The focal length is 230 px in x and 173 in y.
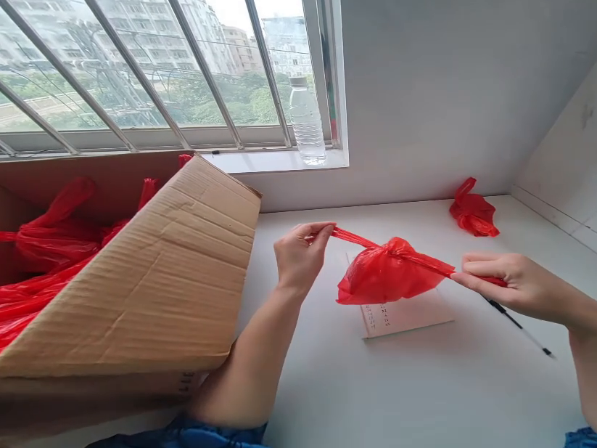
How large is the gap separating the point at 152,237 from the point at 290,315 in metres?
0.193

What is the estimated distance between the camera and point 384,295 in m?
0.324

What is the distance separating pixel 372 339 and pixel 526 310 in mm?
238

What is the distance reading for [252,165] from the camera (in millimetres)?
729

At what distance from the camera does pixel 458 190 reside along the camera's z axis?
563 millimetres

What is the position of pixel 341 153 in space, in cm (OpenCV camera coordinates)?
(11.4, -25.5, 60.6)

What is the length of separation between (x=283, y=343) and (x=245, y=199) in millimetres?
326

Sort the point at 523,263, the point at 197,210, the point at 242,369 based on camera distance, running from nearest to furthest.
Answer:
the point at 523,263, the point at 242,369, the point at 197,210

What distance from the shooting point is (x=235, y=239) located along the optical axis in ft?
1.319

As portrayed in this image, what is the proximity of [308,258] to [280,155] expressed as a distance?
0.496m

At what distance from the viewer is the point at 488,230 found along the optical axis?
1.322ft

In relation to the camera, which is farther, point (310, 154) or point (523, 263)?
point (310, 154)

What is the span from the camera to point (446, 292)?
1.202ft

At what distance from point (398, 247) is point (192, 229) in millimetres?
276

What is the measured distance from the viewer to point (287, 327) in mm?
305

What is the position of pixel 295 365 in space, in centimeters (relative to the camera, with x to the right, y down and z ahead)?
(0.1, 26.9, 36.4)

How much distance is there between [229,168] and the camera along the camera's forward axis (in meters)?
0.750

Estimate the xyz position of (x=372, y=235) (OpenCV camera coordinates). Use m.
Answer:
(0.374, 0.082, 1.136)

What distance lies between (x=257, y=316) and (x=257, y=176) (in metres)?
0.579

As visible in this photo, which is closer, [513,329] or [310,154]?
[513,329]

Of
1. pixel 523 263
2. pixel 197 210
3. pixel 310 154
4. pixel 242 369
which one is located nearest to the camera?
pixel 523 263

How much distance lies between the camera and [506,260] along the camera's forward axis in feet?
0.628
